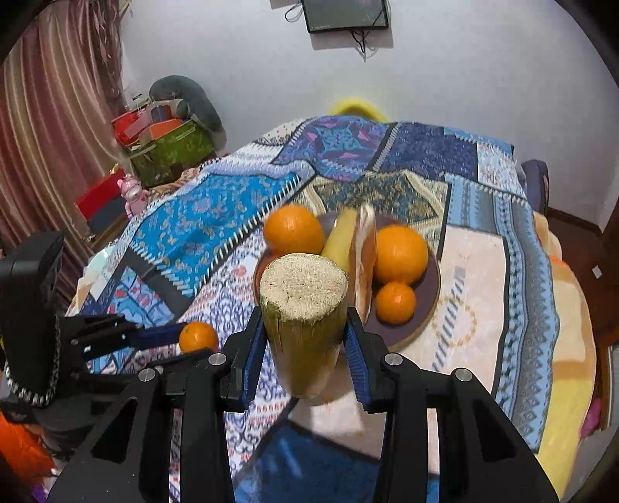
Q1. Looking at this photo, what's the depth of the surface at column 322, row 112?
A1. 116.7 centimeters.

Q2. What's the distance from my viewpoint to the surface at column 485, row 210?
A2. 30.0 centimeters.

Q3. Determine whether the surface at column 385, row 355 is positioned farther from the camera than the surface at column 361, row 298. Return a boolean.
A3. False

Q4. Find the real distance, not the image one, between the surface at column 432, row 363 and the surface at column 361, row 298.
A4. 9.3 centimeters.

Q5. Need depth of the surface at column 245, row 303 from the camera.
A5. 25.0 centimeters.

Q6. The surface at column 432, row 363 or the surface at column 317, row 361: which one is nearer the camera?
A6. The surface at column 317, row 361.

